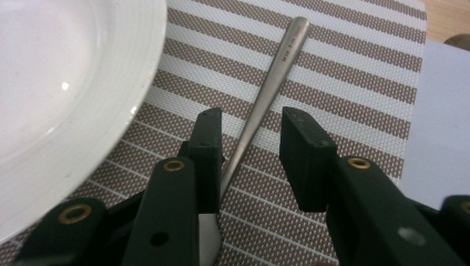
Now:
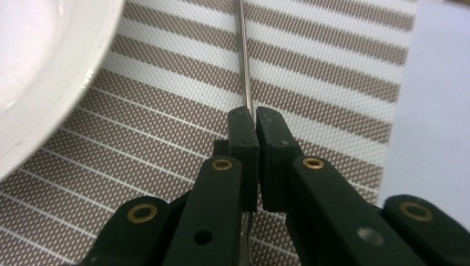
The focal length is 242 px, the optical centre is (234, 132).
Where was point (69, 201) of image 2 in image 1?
hidden
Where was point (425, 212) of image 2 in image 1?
on the gripper
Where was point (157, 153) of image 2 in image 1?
hidden
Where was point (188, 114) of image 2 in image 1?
hidden
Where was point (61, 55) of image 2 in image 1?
[103, 90]
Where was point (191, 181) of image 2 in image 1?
hidden
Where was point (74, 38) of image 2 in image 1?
[116, 74]
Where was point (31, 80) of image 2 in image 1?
[67, 107]
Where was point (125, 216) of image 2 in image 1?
on the gripper
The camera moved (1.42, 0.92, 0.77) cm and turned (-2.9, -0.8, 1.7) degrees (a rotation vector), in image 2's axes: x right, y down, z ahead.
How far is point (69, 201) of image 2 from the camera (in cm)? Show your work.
Same point in image 1: hidden, so can't triangulate
Depth by eye ≈ 11.1 cm
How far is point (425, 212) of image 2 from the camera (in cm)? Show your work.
Same point in image 1: it moves with the camera, so can't triangulate
Depth by eye ≈ 5.7 cm
